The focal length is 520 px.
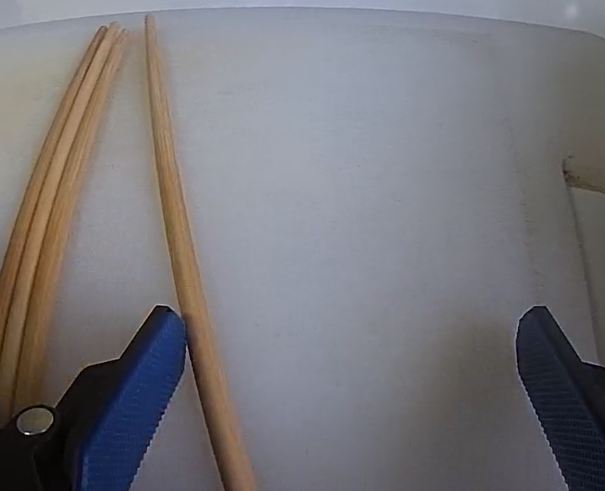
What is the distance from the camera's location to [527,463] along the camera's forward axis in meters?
0.103

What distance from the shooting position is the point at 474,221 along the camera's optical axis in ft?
0.466

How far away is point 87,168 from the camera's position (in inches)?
6.57

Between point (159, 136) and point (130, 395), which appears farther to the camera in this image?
point (159, 136)

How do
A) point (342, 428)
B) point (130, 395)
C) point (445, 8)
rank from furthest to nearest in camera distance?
point (445, 8)
point (342, 428)
point (130, 395)

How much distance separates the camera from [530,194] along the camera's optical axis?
146 mm

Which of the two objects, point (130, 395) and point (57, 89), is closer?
point (130, 395)

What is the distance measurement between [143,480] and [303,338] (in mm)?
53

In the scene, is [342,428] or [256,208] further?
[256,208]

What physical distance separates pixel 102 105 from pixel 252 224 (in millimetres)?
85

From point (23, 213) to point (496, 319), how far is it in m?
0.145

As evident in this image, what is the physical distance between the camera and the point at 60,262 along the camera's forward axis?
143 millimetres

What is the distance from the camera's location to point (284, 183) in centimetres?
15.6

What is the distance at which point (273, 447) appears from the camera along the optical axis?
0.112 metres

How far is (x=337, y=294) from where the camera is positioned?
13.3cm

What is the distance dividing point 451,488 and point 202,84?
0.159 meters

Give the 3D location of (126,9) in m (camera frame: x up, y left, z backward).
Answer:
(0.130, 0.103, -0.260)

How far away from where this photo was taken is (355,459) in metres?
0.108

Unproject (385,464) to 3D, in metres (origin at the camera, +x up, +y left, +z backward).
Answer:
(-0.049, -0.017, -0.107)

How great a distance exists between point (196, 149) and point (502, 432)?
0.410 feet

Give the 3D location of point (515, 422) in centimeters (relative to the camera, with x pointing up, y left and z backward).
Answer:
(-4.2, -4.8, -10.9)

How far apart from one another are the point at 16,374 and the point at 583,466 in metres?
0.133

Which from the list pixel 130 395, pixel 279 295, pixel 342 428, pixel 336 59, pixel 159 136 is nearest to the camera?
pixel 130 395
